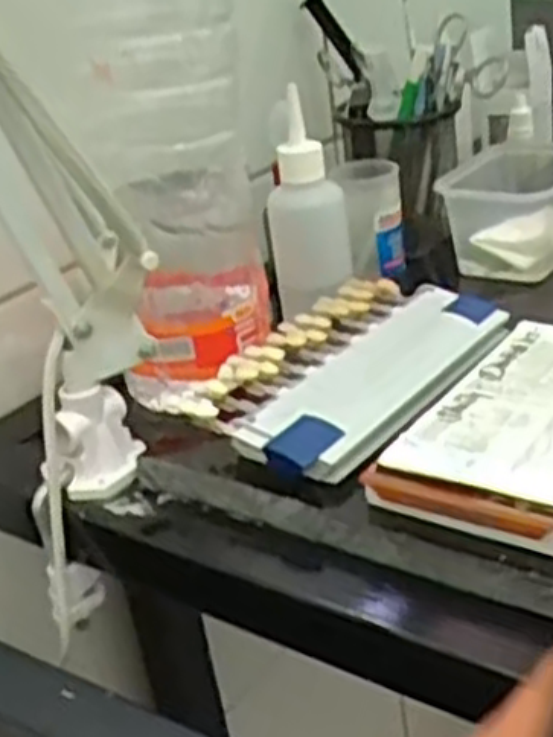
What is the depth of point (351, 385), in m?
0.512
